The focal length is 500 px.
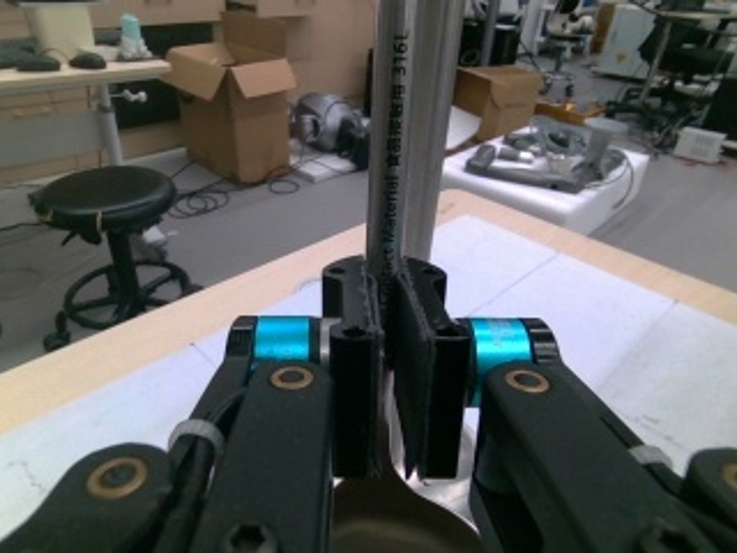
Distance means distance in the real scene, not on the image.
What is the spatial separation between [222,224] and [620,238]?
1.569 m

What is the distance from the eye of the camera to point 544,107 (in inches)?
119.52

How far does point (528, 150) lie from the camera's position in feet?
7.206

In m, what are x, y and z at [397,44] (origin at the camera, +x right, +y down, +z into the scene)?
(0.005, -0.039, 0.084)

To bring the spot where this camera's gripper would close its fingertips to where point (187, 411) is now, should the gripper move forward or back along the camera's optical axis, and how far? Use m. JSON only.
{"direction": "forward", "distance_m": 0.241}

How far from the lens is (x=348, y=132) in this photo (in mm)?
2535

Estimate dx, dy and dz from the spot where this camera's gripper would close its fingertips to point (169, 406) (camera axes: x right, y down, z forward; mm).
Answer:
(-147, 88, 242)

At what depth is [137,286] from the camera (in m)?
1.301

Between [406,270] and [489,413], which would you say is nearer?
[489,413]

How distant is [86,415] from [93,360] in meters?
0.070

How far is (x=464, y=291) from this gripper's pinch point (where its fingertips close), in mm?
411

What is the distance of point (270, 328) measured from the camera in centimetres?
8.6

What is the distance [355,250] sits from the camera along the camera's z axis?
59.7 cm

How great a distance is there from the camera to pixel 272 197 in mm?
2186

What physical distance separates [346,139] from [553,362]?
2.568m

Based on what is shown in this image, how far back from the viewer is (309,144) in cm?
260.5

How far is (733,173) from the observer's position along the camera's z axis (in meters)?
2.792

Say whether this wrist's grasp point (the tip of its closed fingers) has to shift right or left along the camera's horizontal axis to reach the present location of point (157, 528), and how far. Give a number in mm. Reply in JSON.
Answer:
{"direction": "left", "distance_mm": 23}

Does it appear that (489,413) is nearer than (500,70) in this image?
Yes

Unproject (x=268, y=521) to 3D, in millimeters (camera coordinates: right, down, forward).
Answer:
(-10, 23, 47)

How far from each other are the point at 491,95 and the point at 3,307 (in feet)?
7.510

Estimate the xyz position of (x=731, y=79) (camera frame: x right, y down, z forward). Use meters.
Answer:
(1.994, -1.089, 2.899)

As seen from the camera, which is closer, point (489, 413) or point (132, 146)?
point (489, 413)

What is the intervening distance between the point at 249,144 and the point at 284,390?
7.491 feet

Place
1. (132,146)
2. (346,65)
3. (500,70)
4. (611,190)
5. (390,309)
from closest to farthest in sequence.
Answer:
(390,309), (611,190), (132,146), (500,70), (346,65)

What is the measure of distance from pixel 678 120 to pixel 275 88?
8.200 feet

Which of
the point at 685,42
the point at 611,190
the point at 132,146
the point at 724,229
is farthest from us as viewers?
the point at 685,42
